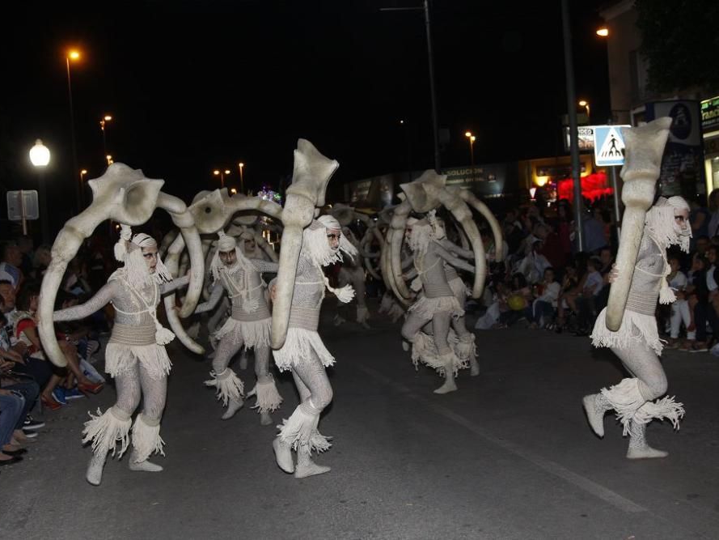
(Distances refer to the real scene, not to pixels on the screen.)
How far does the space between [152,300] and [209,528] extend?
221cm

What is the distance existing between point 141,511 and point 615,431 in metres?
4.15

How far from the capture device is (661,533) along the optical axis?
4919 millimetres

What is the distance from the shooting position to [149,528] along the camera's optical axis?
569cm

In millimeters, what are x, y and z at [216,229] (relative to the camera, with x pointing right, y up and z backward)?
(-1337, 378, -7738)

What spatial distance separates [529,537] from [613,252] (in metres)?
10.3

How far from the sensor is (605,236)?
57.7ft

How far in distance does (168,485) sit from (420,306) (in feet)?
13.6

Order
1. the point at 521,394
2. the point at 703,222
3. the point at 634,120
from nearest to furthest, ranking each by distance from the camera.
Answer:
the point at 521,394
the point at 703,222
the point at 634,120

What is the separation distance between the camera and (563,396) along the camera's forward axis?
9.14m

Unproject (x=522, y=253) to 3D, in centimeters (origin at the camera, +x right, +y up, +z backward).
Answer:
(363, 36, -1845)

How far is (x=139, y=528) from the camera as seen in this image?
18.7 feet

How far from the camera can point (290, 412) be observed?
9.22 metres

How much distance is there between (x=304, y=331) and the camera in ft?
22.0

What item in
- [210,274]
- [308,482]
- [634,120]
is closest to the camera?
[308,482]

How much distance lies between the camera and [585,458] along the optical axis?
21.7 ft

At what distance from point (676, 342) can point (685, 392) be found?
125 inches

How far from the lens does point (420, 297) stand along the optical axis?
1009 centimetres

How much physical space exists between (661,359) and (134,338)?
24.8 ft

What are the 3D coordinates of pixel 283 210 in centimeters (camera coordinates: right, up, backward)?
(-60, 46, -649)

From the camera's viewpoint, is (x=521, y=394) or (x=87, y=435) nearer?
(x=87, y=435)

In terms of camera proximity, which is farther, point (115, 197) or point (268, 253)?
point (268, 253)

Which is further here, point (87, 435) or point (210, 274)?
point (210, 274)
